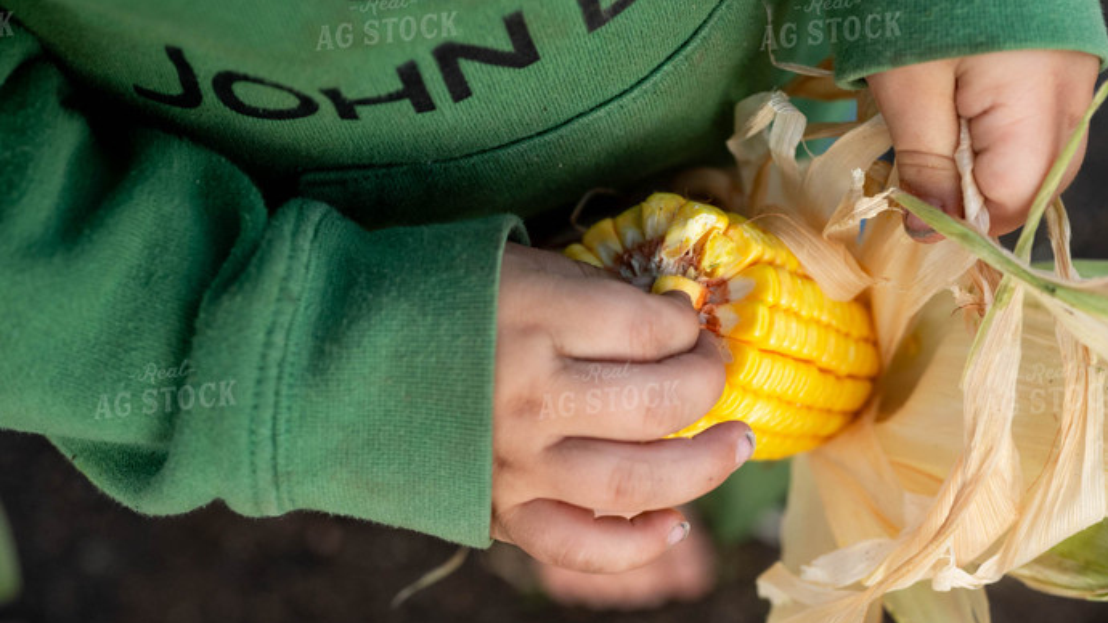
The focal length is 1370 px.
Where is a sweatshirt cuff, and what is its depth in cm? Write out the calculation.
Position in the image: (382, 373)
Opposite edges: (363, 517), (399, 228)
Apparent size = sqrt((399 - 363)**2 + (517 - 228)**2) = 291 px
Actual size ~ 6.3 cm
Distance = focal length * actual size / apparent size = 1370 * 6.3 / 291 = 29.7 cm
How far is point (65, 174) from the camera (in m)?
0.297
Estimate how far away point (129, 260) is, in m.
0.297
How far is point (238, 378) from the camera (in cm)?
28.5
